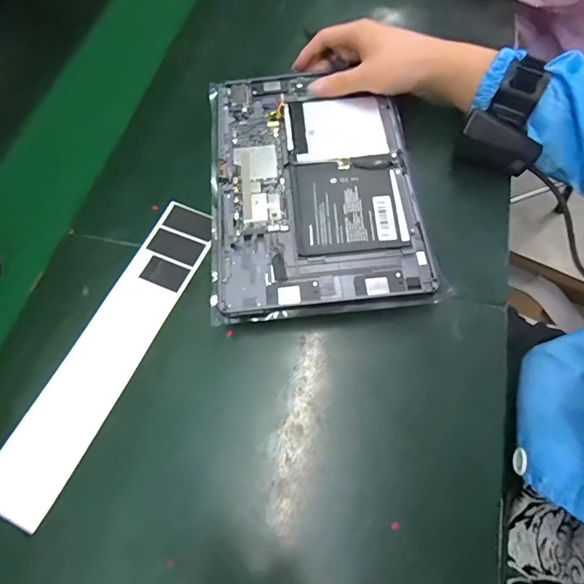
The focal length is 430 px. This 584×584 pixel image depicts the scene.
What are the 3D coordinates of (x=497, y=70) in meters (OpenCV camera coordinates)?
(0.179, -0.193, 0.368)

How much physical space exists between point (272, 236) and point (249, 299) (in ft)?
0.20

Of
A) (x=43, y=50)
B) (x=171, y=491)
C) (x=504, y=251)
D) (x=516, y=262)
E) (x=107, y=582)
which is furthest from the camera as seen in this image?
(x=43, y=50)

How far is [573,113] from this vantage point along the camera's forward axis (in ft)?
1.16

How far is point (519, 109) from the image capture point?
14.62 inches

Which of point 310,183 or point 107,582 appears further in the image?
point 310,183

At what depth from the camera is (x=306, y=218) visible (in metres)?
0.36

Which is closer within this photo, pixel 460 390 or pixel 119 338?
pixel 460 390

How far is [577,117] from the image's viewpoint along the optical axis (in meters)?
0.35

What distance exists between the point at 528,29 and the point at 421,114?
0.40 meters

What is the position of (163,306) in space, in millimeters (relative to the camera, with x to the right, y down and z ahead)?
(-107, 12, 365)

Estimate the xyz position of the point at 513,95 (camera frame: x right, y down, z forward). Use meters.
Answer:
(0.193, -0.171, 0.368)

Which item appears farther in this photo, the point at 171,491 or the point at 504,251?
the point at 504,251

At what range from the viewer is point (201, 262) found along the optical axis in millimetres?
380

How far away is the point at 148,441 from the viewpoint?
338 mm

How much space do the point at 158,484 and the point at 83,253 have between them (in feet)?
0.68

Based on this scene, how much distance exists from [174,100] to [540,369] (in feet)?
1.51

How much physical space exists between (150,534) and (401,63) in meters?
0.44

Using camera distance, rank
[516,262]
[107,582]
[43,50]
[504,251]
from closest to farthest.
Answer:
[107,582]
[504,251]
[516,262]
[43,50]

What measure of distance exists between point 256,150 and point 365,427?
25.7 centimetres

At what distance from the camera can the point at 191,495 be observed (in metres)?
0.33

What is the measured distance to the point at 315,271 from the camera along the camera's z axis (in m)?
0.34

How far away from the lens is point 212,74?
49.4 cm
